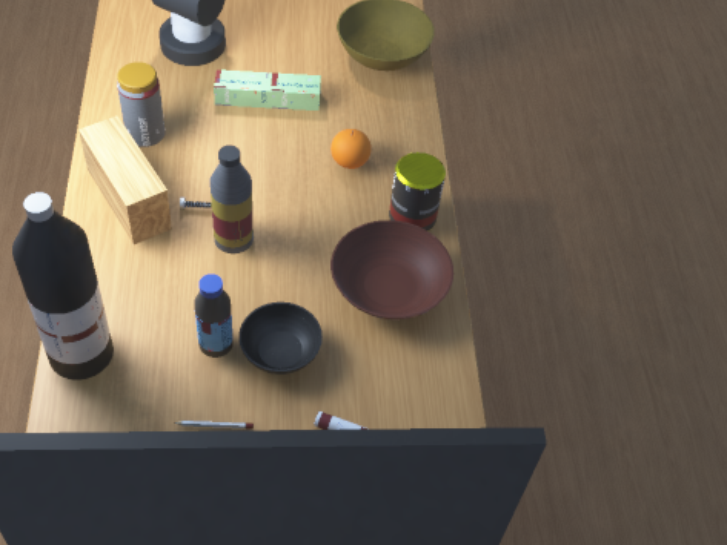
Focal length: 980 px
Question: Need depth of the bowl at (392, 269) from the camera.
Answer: Depth: 1.45 m.

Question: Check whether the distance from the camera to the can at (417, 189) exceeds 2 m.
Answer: no

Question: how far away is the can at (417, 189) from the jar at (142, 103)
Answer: Approximately 0.45 m.

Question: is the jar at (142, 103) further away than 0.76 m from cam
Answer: yes

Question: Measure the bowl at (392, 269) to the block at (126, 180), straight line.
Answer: Looks like 0.41 m.

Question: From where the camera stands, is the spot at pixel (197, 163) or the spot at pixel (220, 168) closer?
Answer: The spot at pixel (220, 168) sits closer.

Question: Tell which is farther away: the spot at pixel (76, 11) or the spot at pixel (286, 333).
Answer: the spot at pixel (76, 11)

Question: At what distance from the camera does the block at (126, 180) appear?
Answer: About 1.41 m from the camera.

